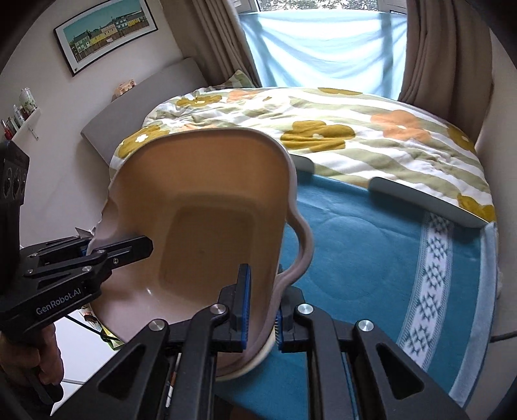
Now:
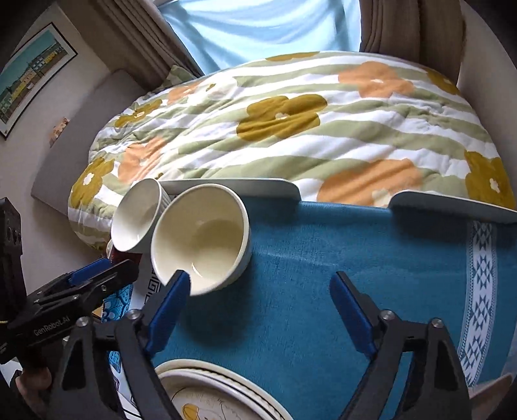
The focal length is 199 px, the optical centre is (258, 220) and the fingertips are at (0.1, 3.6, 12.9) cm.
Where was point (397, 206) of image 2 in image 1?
[375, 190]
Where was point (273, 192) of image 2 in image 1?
[298, 166]
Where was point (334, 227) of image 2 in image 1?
[331, 192]
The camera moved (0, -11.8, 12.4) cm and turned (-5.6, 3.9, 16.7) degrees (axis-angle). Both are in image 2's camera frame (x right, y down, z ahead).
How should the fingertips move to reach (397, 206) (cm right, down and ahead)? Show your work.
Same point in image 1: (375, 190)
Lens distortion: too large to triangulate
Depth ≈ 17.6 cm
Right of the camera ≈ 14.9 cm
Down from the camera ≈ -1.5 cm
From the fingertips = (right, down, depth) - fingertips = (14.9, -1.5, 17.6) - (0.1, 3.6, 12.9) = (14.8, -5.1, 4.7) cm
Between the fingers? no
